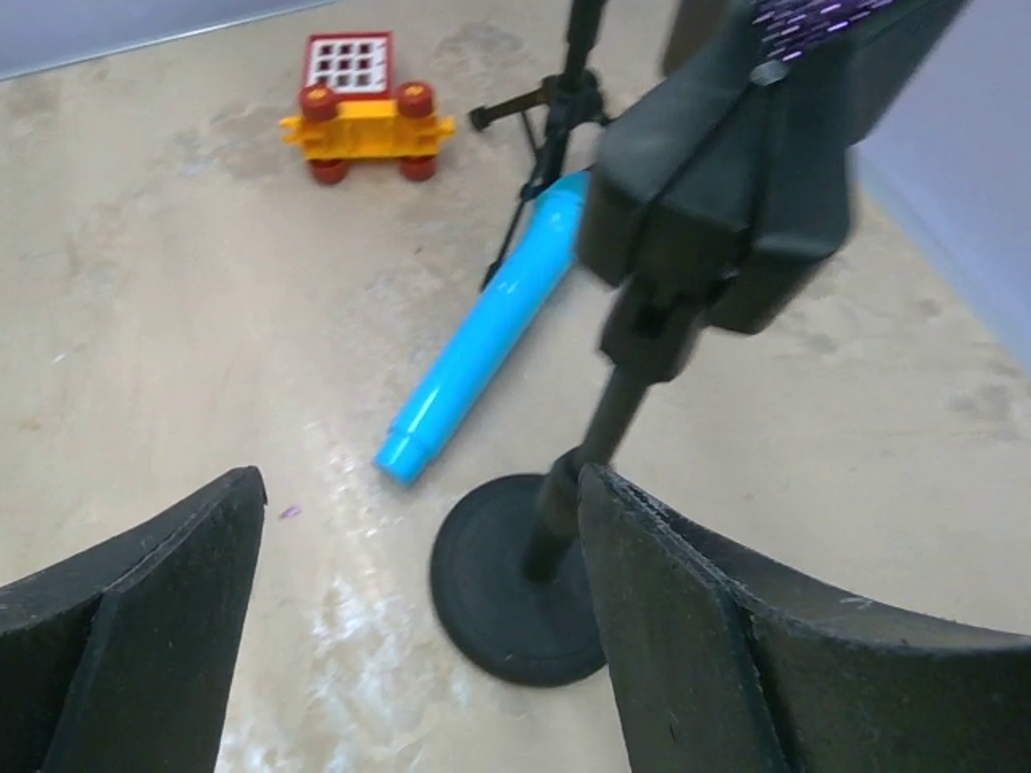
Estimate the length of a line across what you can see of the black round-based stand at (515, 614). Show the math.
Actual span ~ 10.2 cm
Endpoints: (487, 484), (531, 685)
Span in pixels = sqrt((531 - 487)**2 + (685 - 484)**2) = 206 px
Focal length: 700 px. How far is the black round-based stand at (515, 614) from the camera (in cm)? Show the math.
Depth = focal length * actual span / span in pixels = 700 * 10.2 / 206 = 34.7 cm
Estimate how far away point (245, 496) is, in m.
0.143
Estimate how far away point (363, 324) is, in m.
0.446
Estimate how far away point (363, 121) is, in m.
0.474
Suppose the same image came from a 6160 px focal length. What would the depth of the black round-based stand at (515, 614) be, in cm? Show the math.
Depth = focal length * actual span / span in pixels = 6160 * 10.2 / 206 = 305.0 cm
